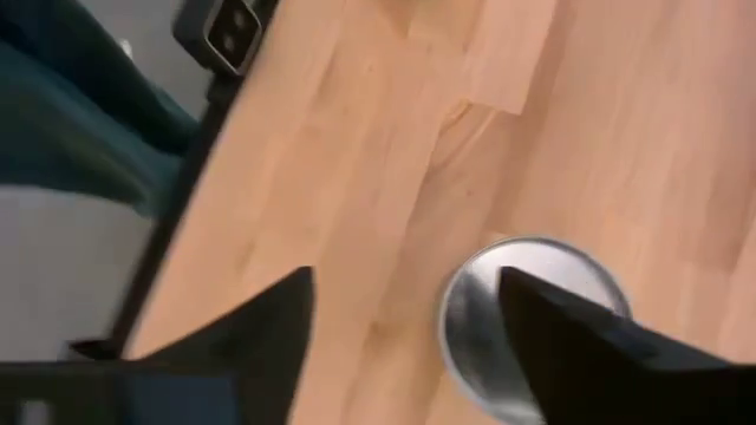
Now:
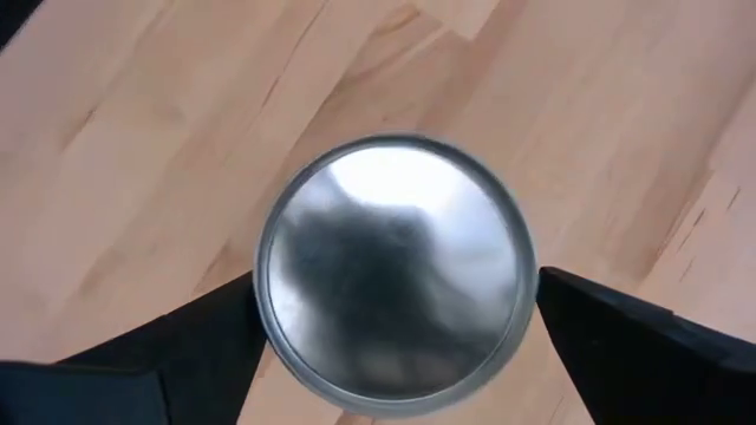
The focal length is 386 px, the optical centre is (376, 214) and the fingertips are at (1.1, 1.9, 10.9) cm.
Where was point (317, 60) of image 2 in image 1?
[404, 163]
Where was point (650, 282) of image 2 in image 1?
[741, 270]
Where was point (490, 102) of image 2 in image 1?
[550, 158]
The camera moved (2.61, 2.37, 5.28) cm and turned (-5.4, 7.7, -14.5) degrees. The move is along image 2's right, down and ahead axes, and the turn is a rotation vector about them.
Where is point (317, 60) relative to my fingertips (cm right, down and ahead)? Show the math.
In image 1: (404, 163)
Lens distortion: small
With the camera's turn undone = (404, 163) rotated by (5.4, -7.7, 14.5) degrees = (369, 128)
Parallax in y = 128 - 60 = 68 px
Pixels from centre = 128 - 214 = -86 px
Depth = (focal length * move down - pixels from centre * move ahead) / parallax = (386 * 2.37 - (-86) * 5.28) / 68 = (914.82 - (-454.08)) / 68 = 1368.9 / 68 = 20.1 cm
Right of the camera = (x - centre x) * depth / focal length = (317 - 376) * 20.1 / 386 = -3.1 cm
Down from the camera = (y - centre y) * depth / focal length = (60 - 214) * 20.1 / 386 = -8.0 cm
Offset = (right, down, depth) - fingertips = (-3.1, -8.0, 20.1) - (1.1, 1.9, 10.9) = (-4.2, -9.9, 9.2) cm
Between the fingers? no
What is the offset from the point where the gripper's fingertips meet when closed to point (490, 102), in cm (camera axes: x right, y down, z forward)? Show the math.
In image 1: (550, 158)
Lens distortion: small
With the camera's turn undone = (550, 158) rotated by (5.4, -7.7, 14.5) degrees = (505, 162)
Parallax in y = 162 - 102 = 60 px
Pixels from centre = 162 - 214 = -52 px
Depth = (focal length * move down - pixels from centre * move ahead) / parallax = (386 * 2.37 - (-52) * 5.28) / 60 = (914.82 - (-274.56)) / 60 = 1189.38 / 60 = 19.8 cm
Right of the camera = (x - centre x) * depth / focal length = (490 - 376) * 19.8 / 386 = 5.8 cm
Down from the camera = (y - centre y) * depth / focal length = (102 - 214) * 19.8 / 386 = -5.7 cm
Offset = (right, down, depth) - fingertips = (5.8, -5.7, 19.8) - (1.1, 1.9, 10.9) = (4.7, -7.6, 8.9) cm
Between the fingers? no
